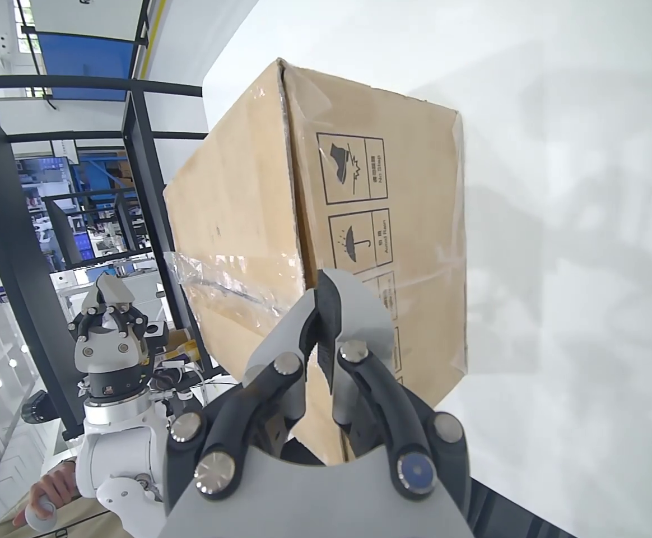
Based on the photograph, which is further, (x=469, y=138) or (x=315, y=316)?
(x=469, y=138)

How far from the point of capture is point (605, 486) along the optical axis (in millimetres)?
183

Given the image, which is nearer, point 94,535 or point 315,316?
point 315,316

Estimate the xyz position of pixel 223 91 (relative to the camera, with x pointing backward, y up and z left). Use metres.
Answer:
(-0.521, 0.341, 0.202)

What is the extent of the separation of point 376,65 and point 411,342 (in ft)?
0.86

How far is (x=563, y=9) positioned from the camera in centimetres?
14.8

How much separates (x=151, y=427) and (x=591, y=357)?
0.46 meters

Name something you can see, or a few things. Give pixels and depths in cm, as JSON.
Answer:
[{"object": "box", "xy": [246, 203], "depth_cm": 16.9}]

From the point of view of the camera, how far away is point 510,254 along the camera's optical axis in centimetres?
21.3

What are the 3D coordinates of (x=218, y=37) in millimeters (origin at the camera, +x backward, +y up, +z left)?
(-1692, 1487, 703)

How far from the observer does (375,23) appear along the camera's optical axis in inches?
9.82

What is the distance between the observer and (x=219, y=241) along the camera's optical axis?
221 millimetres

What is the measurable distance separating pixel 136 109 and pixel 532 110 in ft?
2.60

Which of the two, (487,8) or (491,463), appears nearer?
(487,8)

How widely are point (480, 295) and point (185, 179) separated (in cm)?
29.7

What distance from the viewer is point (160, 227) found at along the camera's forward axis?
2.489ft

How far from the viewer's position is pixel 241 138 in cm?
15.7

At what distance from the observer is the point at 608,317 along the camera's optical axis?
0.17 meters
